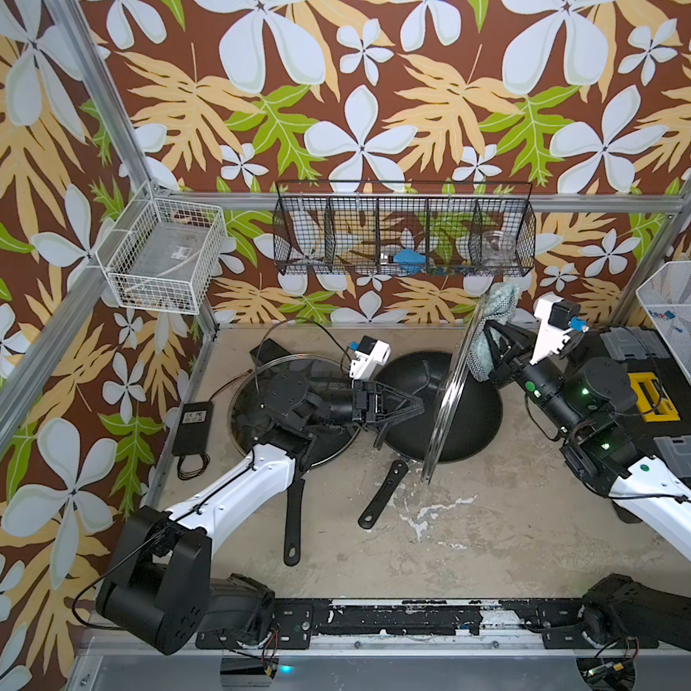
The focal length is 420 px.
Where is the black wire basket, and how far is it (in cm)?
(382, 230), 99.3 cm
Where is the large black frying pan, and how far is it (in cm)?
(300, 406), 58.0 cm
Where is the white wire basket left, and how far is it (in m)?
(164, 256), 0.873 m
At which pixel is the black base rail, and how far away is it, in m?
(559, 624), 0.757 m
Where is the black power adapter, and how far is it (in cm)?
(194, 430), 100.0 cm
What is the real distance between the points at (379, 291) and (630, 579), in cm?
86.0
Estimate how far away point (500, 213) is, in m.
0.960
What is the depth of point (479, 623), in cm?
76.6
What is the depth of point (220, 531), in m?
0.473
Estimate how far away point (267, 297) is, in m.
1.202
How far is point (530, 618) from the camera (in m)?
0.765
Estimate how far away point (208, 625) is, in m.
0.536
